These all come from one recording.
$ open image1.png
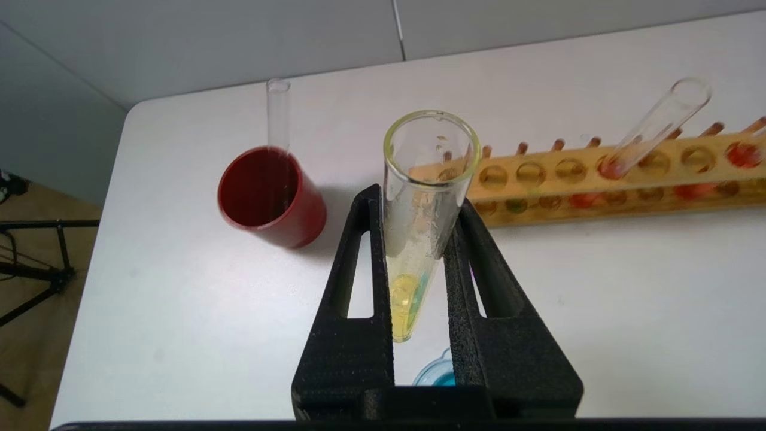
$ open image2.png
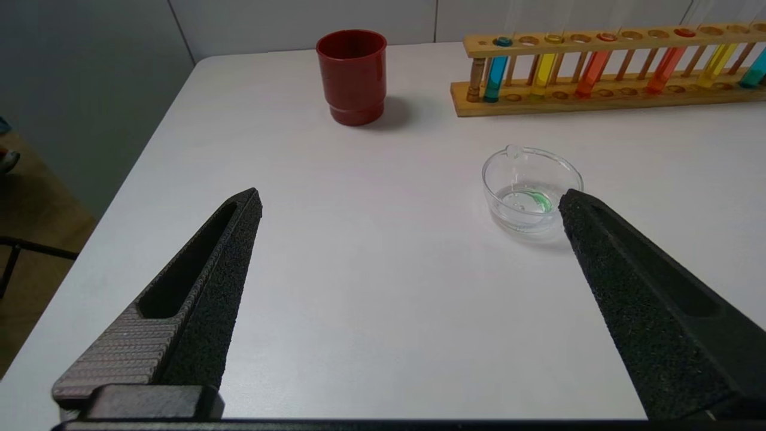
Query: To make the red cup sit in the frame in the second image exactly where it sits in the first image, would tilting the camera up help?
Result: yes
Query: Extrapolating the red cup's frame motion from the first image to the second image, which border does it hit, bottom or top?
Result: top
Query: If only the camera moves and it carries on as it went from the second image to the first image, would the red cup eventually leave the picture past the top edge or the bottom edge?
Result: the bottom edge
